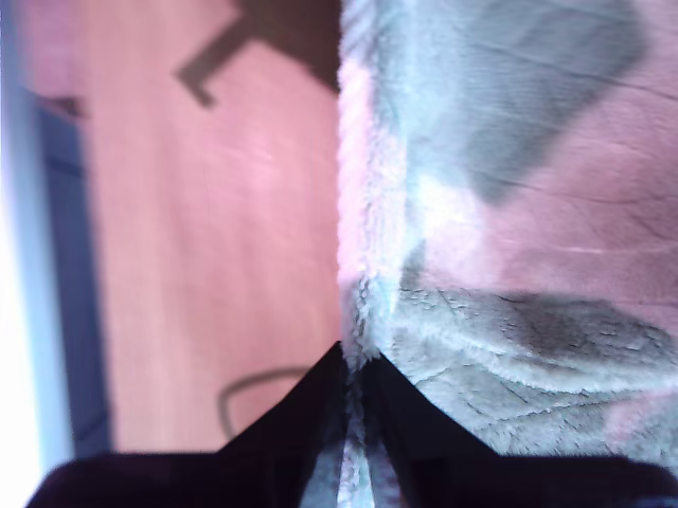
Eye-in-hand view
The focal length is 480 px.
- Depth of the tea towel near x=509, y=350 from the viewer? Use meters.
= 0.158
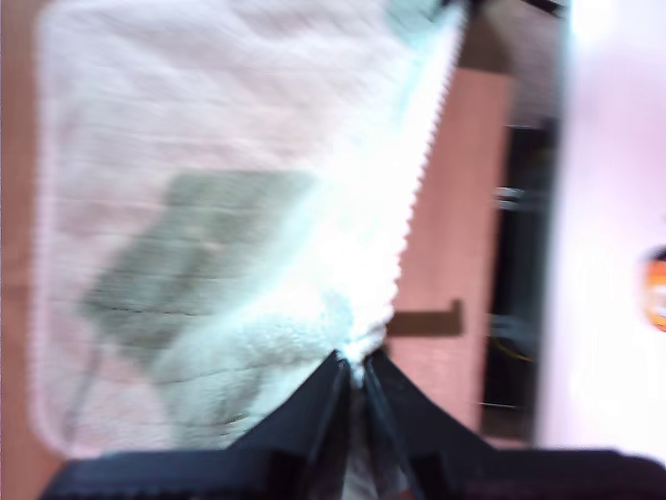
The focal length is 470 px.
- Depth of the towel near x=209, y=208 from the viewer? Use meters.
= 0.283
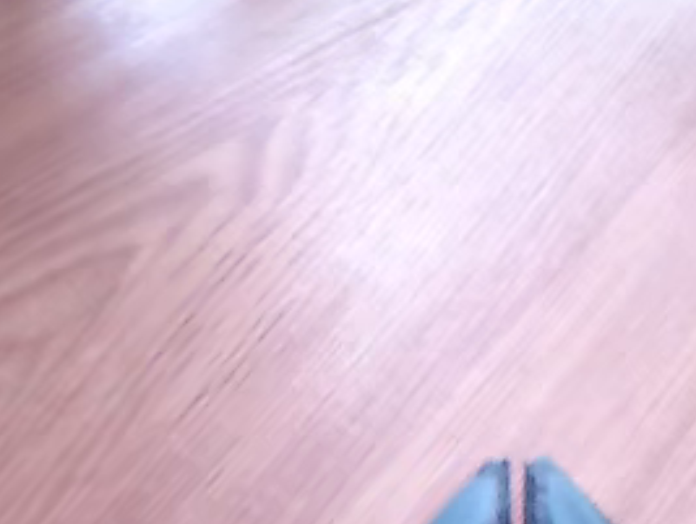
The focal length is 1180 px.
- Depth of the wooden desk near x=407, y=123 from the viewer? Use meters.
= 0.386
